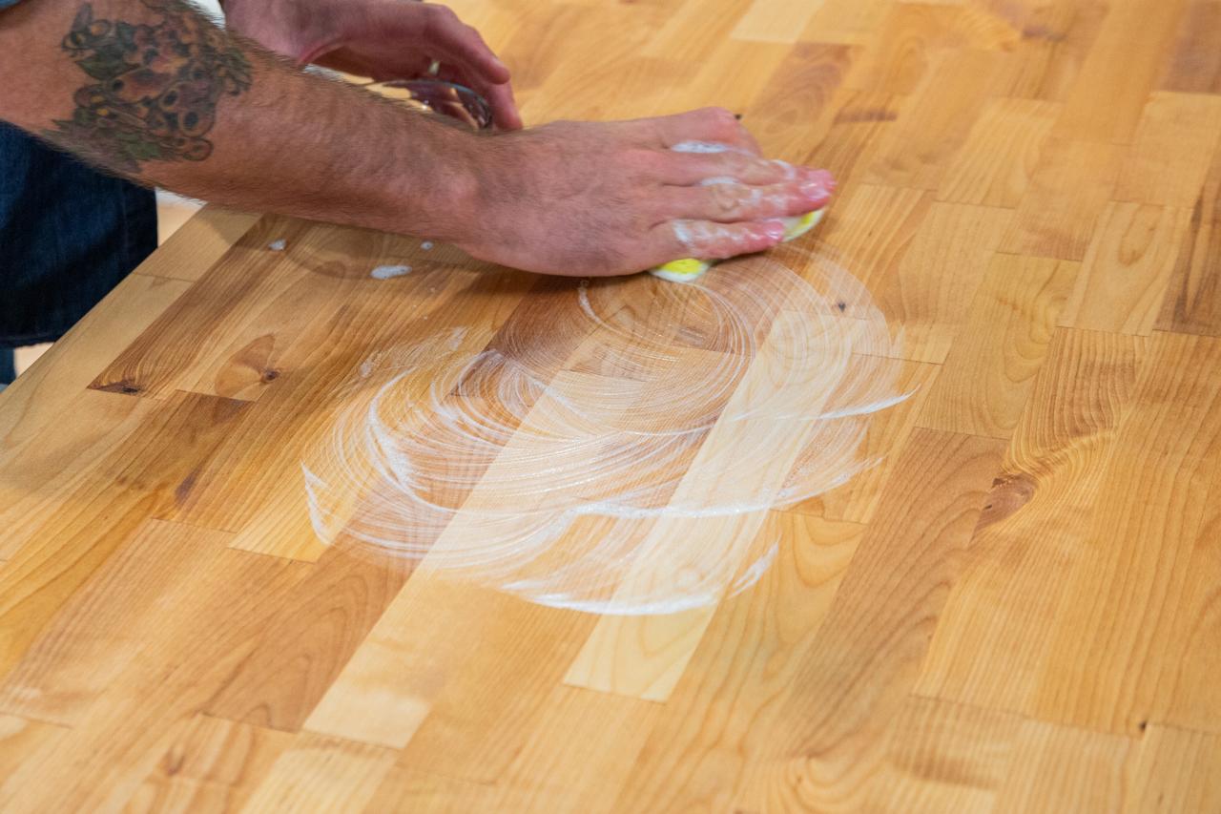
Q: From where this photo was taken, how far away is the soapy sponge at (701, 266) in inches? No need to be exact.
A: 39 inches.
